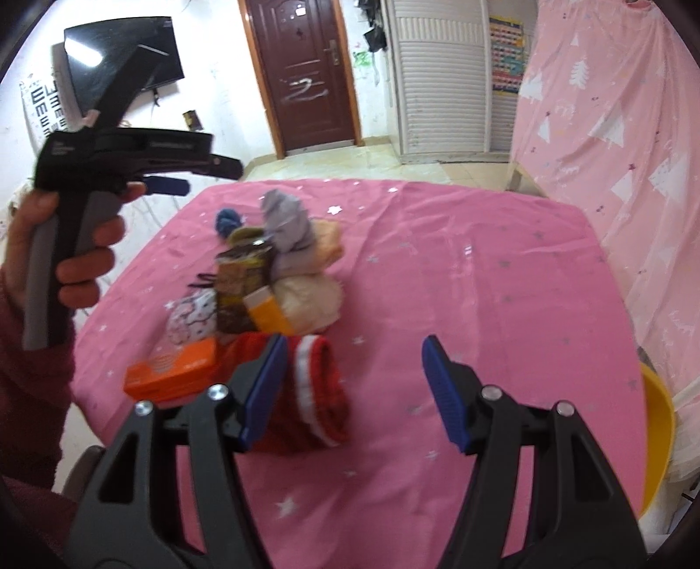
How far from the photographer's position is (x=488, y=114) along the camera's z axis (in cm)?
168.8

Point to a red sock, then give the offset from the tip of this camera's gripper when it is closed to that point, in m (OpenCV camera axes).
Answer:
(315, 394), offset (-0.019, 0.017, -0.017)

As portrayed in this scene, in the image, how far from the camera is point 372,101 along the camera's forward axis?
7.159 feet

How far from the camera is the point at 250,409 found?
0.07 meters

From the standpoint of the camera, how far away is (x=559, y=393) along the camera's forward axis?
0.12 metres

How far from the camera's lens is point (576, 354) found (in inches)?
5.33

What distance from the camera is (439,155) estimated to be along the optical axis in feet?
6.57

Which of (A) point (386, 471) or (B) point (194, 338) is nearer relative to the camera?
(A) point (386, 471)

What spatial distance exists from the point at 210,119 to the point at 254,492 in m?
2.44

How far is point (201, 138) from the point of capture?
5.37 inches

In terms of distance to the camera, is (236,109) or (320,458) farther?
(236,109)

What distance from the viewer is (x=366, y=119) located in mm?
2346

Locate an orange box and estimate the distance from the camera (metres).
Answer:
(173, 370), 0.140 metres

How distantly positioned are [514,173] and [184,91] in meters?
2.41

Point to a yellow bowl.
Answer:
[656, 433]

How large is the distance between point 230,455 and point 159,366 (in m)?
0.14

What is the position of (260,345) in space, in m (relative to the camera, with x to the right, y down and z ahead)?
(-0.048, 0.036, 0.128)

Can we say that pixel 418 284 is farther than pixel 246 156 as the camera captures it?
No

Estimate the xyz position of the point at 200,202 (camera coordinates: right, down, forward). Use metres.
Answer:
(-0.251, -0.119, 0.376)

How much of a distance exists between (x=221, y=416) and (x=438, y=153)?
2.31m
